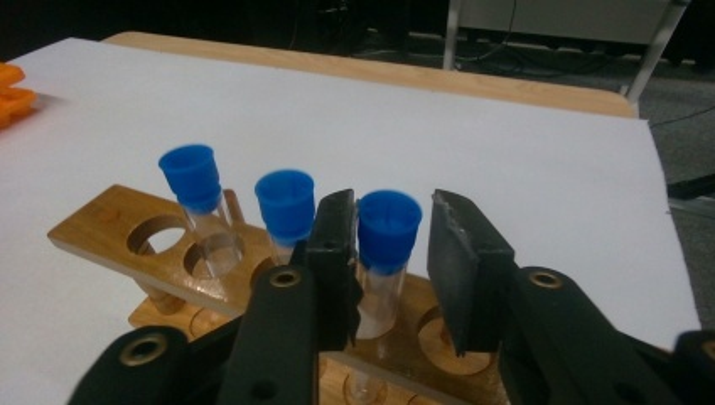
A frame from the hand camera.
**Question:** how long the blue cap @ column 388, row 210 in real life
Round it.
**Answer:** 2cm

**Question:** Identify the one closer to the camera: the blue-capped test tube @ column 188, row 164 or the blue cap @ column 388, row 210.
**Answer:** the blue cap

